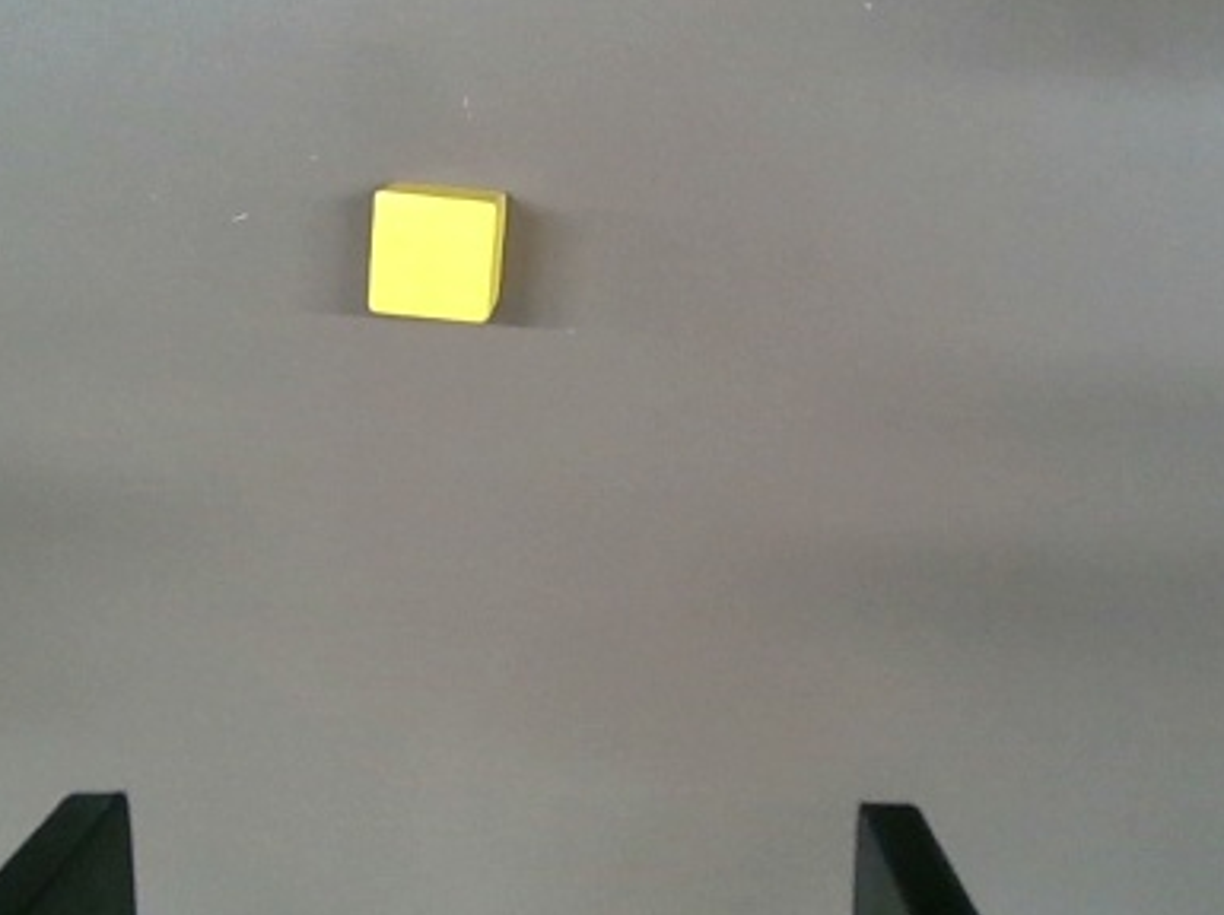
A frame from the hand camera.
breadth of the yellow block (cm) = 5
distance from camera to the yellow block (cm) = 49
